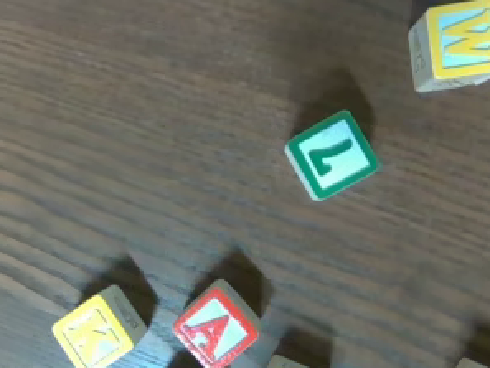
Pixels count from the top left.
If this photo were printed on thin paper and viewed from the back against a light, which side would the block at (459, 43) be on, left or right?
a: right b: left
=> b
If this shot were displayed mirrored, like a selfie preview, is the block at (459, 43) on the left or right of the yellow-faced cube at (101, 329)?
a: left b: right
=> a
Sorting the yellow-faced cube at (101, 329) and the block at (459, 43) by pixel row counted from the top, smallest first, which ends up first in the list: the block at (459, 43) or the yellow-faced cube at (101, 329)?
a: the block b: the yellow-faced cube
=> a
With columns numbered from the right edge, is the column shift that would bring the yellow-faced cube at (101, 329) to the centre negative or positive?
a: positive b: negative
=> b
